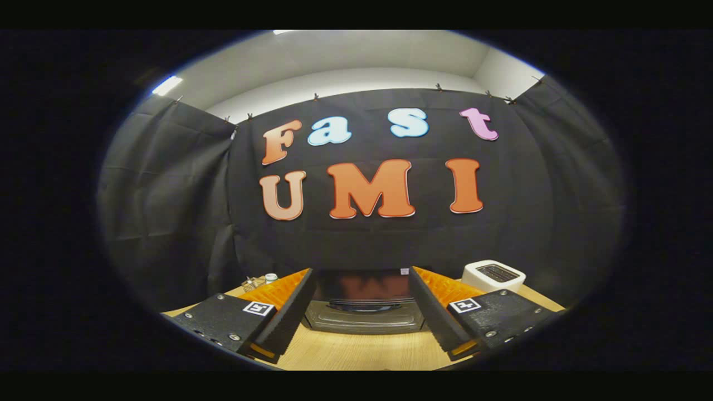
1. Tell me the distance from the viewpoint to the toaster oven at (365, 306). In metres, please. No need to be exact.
Somewhere near 0.34 m.
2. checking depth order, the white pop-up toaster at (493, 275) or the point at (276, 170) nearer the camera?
Looks like the white pop-up toaster at (493, 275).
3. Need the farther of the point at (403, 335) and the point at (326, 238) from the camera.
The farther one is the point at (326, 238).
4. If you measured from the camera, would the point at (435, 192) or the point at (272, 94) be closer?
Should be the point at (435, 192).
